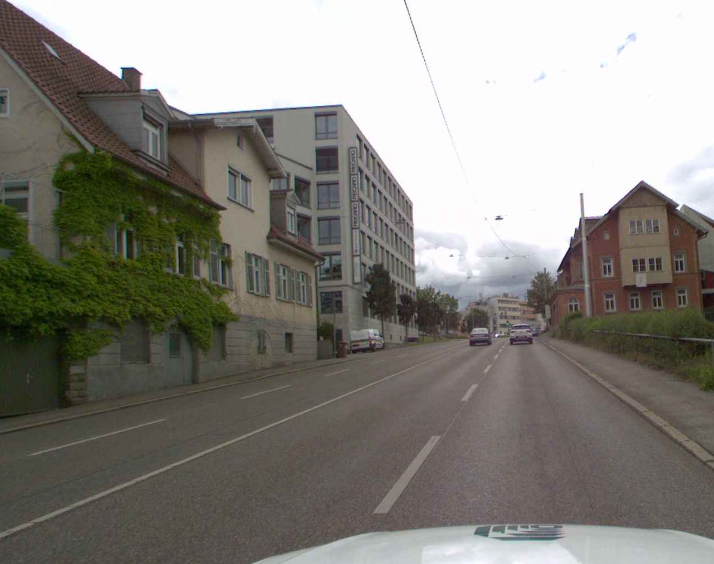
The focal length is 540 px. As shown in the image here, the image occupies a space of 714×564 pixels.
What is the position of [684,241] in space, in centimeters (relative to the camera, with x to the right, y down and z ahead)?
(3012, -398, 4433)

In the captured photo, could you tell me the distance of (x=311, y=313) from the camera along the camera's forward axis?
32.6 meters

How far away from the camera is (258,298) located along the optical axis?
26.7m

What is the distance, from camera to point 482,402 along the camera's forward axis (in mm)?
10127

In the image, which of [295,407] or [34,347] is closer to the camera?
[295,407]

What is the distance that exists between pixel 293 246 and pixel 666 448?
25625 millimetres

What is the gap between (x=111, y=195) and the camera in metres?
18.7

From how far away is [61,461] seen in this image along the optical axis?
27.7 feet

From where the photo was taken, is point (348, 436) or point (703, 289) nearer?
point (348, 436)

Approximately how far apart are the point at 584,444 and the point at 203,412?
882 centimetres

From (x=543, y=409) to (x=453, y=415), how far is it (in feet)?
5.22

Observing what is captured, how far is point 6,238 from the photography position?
51.5ft

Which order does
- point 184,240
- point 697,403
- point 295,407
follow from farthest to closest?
point 184,240 → point 295,407 → point 697,403

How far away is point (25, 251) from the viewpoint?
15610mm

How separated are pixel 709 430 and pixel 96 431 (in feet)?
34.7

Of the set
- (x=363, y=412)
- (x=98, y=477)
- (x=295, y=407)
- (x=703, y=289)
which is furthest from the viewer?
(x=703, y=289)

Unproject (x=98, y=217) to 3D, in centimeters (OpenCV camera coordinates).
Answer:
(-680, -170, 1805)

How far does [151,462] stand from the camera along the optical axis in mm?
7442

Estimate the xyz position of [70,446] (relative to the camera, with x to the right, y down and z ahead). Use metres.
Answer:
(-4.18, 2.55, 9.81)

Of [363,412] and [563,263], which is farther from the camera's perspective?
[563,263]

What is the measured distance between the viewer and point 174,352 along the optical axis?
21.2 metres

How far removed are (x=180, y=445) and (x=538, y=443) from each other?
514 centimetres

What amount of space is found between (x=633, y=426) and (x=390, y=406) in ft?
16.1
